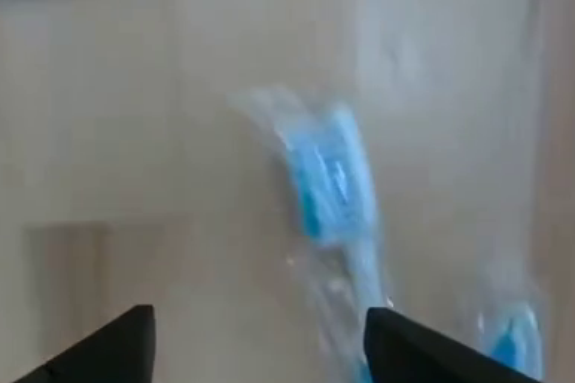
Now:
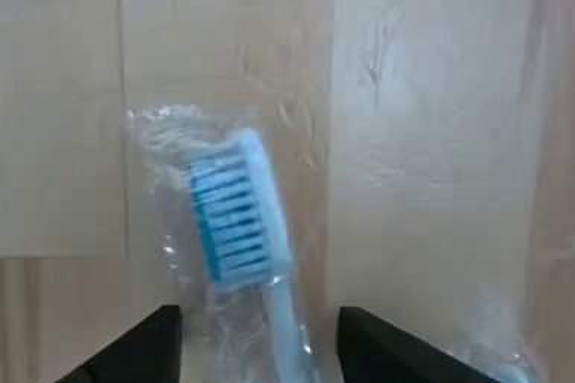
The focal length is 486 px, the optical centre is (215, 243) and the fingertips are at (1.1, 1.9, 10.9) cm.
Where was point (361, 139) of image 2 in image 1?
[386, 115]
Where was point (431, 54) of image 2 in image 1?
[440, 40]
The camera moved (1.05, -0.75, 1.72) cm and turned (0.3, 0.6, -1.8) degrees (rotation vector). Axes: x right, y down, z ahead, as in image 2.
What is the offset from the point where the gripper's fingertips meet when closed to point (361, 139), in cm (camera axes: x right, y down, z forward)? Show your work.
Same point in image 1: (386, 115)
Lens distortion: small
Without the rotation = (386, 115) rotated by (-0.3, -0.6, 1.8) degrees = (384, 124)
Parallax in x = 384 - 361 = 23 px
Pixels from centre = 384 - 215 = 169 px
Depth = (focal length · move right - pixels from centre · move ahead) / parallax = (486 · 1.05 - 169 · 1.72) / 23 = (510.3 - 290.68) / 23 = 219.62 / 23 = 9.5 cm
Right of the camera = (x - centre x) · depth / focal length = (361 - 215) · 9.5 / 486 = 2.9 cm
Down from the camera = (y - centre y) · depth / focal length = (139 - 243) · 9.5 / 486 = -2.0 cm
Offset = (right, down, depth) - fingertips = (2.9, -2.0, 9.5) - (1.1, 1.9, 10.9) = (1.8, -3.9, -1.4) cm
If I closed now, would that point be between the fingertips? no
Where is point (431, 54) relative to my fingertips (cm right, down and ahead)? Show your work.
Same point in image 1: (440, 40)
Lens distortion: small
Without the rotation = (440, 40) rotated by (-0.3, -0.6, 1.8) degrees = (440, 51)
Parallax in x = 440 - 431 = 9 px, too small to triangulate
Depth ≈ 9.7 cm
Right of the camera = (x - centre x) · depth / focal length = (431 - 215) · 9.7 / 486 = 4.3 cm
Down from the camera = (y - centre y) · depth / focal length = (54 - 243) · 9.7 / 486 = -3.8 cm
Offset = (right, down, depth) - fingertips = (4.3, -3.8, 9.7) - (1.1, 1.9, 10.9) = (3.2, -5.7, -1.2) cm
If I closed now, would that point be between the fingertips? no
